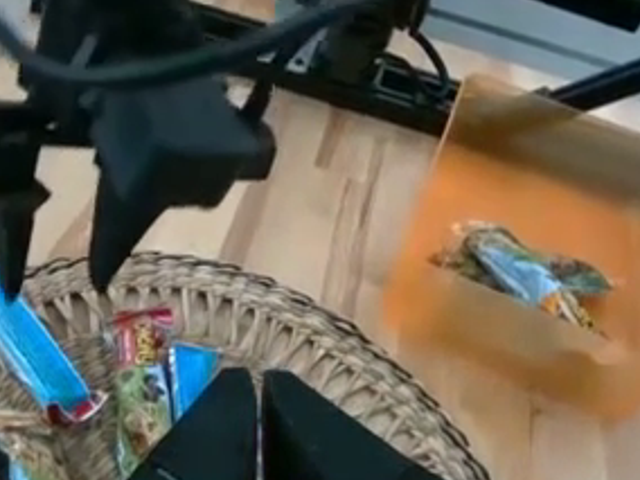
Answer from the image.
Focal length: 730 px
Q1. Point x=192, y=224 vs point x=593, y=84, which is nearer the lens?
[A] point x=593, y=84
[B] point x=192, y=224
A1. B

Q2. Tell me how far into the scene point x=625, y=215 sits, measured from the camera.
[A] 35.8 cm
[B] 65.6 cm
[C] 120.1 cm
A2. B

Q3. point x=332, y=145 or point x=174, y=366 nearer to camera
[A] point x=174, y=366
[B] point x=332, y=145
A3. A

Q4. which is deeper point x=381, y=422 or point x=260, y=429
[A] point x=260, y=429
[B] point x=381, y=422
A4. B

Q5. Now find how far point x=260, y=429 is from point x=625, y=215.
[A] 62.3 cm
[B] 29.3 cm
[C] 132.2 cm
A5. A

Q6. How far is point x=593, y=84 located from point x=332, y=145?
[A] 21.3 cm
[B] 11.2 cm
A6. A

